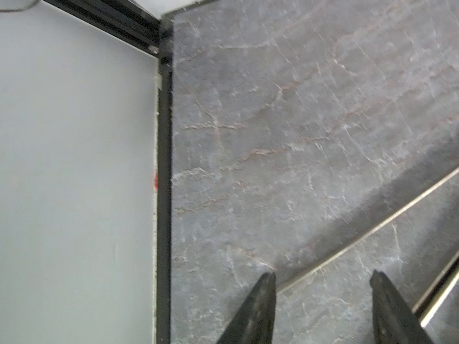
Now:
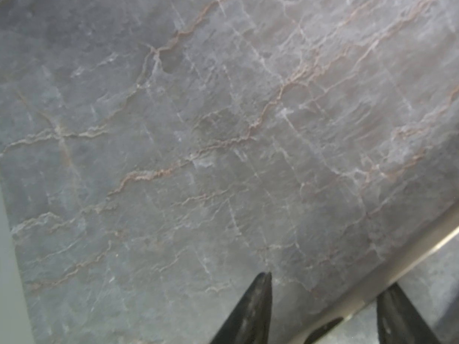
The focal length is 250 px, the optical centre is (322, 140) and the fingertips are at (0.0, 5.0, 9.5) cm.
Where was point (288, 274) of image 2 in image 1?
[336, 213]
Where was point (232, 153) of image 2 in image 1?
[314, 145]
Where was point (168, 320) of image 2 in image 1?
[261, 236]
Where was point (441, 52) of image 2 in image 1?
[427, 106]
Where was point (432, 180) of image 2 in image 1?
[419, 168]
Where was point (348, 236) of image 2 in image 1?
[372, 194]
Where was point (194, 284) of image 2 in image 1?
[281, 216]
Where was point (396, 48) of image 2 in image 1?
[405, 102]
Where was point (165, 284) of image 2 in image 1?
[263, 214]
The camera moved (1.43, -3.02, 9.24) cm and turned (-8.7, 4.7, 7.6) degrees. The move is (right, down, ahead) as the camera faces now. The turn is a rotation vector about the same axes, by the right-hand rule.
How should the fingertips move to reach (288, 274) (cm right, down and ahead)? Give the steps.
Match in image 1: (336, 213)
Lens distortion: small
With the camera's turn undone = (336, 213) rotated by (8.7, -4.7, -7.6) degrees = (322, 172)
Parallax in y = 172 − 274 = -102 px
Pixels from centre = 172 − 140 = 32 px
Depth = (focal length × move down − pixels from centre × move ahead) ÷ parallax = (250 × (-3.02) − 32 × 9.24) ÷ (-102) = (-755 − 295.68) ÷ (-102) = -1050.68 ÷ (-102) = 10.3 cm
Right of the camera ≈ -1.4 cm
Down from the camera ≈ 5.2 cm
From the fingertips = (right, down, depth) − fingertips = (-1.4, 5.2, 10.3) − (0.0, 5.0, 9.5) = (-1.4, 0.2, 0.8) cm
Is that point where the fingertips would close? maybe
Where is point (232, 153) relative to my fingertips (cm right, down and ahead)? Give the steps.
Match in image 1: (314, 145)
Lens distortion: small
With the camera's turn undone = (314, 145) rotated by (8.7, -4.7, -7.6) degrees = (291, 109)
Parallax in x = 291 − 232 = 59 px
Pixels from centre = 291 − 322 = -31 px
Depth = (focal length × move right − pixels from centre × move ahead) ÷ parallax = (250 × 1.43 − (-31) × 9.24) ÷ 59 = (357.5 − (-286.44)) ÷ 59 = 643.94 ÷ 59 = 10.9 cm
Right of the camera = (x − centre x) × depth ÷ focal length = (232 − 322) × 10.9 ÷ 250 = -3.9 cm
Down from the camera = (y − centre y) × depth ÷ focal length = (153 − 140) × 10.9 ÷ 250 = 0.6 cm
From the fingertips = (right, down, depth) − fingertips = (-3.9, 0.6, 10.9) − (0.0, 5.0, 9.5) = (-3.9, -4.4, 1.4) cm
Is that point where the fingertips would close? no
